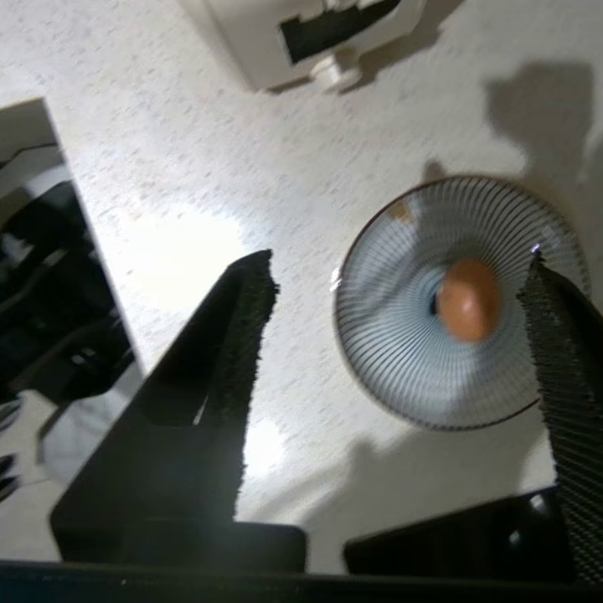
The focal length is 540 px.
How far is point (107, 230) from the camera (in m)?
0.38
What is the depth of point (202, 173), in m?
0.37
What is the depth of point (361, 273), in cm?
37.6
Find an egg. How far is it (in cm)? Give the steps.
Pixel: (469, 298)
Edges: (468, 260), (468, 343)
Size in the image = 343 − 260 = 83 px
Real size ≈ 5.7 cm
Distance = focal length × real size ÷ size in the image = 540 × 5.7 ÷ 83 = 37.1 cm
